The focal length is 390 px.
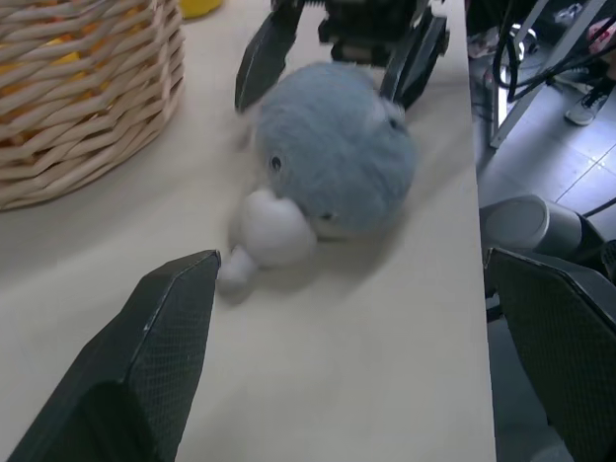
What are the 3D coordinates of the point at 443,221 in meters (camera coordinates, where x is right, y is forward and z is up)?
(0.079, 0.226, 0.005)

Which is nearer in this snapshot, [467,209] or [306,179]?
[306,179]

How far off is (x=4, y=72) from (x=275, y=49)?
14.0 cm

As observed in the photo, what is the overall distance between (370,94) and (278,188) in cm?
5.8

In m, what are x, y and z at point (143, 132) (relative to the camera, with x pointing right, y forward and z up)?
(-0.090, 0.214, 0.054)

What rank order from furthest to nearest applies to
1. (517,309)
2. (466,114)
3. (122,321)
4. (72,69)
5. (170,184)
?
(466,114)
(170,184)
(72,69)
(517,309)
(122,321)

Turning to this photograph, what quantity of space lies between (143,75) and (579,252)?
0.404 metres

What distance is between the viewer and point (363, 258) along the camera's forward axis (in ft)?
0.658

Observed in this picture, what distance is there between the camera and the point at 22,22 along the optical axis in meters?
0.132

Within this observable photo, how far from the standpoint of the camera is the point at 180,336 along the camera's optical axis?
7.4cm

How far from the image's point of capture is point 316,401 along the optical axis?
0.153 metres

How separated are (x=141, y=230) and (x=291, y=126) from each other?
0.298ft

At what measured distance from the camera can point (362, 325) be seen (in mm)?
178

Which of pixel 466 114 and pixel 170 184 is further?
pixel 466 114

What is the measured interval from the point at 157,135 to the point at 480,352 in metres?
0.212

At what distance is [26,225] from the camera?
187 mm

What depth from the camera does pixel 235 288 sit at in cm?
17.7

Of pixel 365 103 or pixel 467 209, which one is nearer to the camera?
pixel 365 103

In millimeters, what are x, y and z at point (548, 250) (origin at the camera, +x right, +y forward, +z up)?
(235, 375, -19)

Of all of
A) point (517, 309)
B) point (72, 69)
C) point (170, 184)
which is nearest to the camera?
point (517, 309)

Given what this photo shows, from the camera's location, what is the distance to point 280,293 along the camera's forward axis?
18.1cm

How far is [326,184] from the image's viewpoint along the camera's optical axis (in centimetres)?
16.8

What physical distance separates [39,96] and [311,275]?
0.135 m
